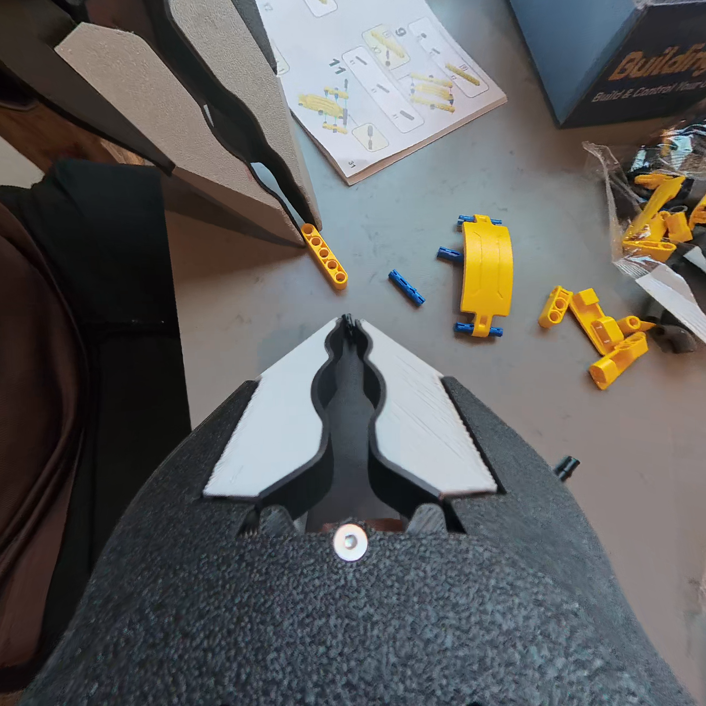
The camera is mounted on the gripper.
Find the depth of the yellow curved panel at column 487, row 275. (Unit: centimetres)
14.9
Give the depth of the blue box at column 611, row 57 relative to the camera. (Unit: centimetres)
15.3
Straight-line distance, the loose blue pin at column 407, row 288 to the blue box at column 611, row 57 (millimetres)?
158
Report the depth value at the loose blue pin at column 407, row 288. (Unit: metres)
0.156
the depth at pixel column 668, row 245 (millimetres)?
160
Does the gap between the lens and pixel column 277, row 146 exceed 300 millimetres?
Nope.
